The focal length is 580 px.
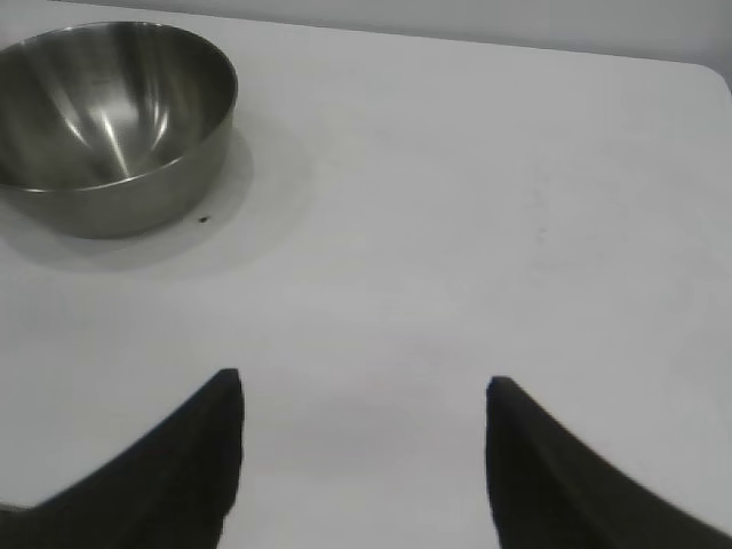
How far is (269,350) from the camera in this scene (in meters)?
0.37

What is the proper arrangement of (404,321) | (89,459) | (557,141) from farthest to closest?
(557,141), (404,321), (89,459)

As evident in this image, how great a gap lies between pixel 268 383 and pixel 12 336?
16.9cm

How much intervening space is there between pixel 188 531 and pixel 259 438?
254mm

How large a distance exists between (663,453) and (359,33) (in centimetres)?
49.1

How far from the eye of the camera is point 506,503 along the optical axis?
0.11 m

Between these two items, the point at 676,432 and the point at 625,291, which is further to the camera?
the point at 625,291

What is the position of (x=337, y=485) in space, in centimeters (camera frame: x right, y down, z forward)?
(-1.7, 11.9, 31.4)

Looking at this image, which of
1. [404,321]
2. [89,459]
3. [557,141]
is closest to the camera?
[89,459]

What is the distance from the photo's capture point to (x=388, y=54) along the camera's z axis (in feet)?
1.96

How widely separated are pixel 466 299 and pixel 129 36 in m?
0.34

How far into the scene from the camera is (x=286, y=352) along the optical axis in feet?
1.21

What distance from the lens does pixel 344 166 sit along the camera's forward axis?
486 mm

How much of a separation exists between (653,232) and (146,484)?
435 mm

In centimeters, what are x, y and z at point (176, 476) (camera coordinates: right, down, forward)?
(-2.6, 2.9, 8.1)

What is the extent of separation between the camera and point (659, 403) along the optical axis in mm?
346

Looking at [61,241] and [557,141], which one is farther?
[557,141]

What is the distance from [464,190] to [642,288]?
0.15m

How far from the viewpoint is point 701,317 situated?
386mm

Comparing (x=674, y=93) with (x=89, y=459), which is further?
(x=674, y=93)

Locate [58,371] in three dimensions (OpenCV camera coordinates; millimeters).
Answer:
(-188, 66, 359)

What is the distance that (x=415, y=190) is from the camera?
46.6 centimetres

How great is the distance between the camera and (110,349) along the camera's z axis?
0.37 metres
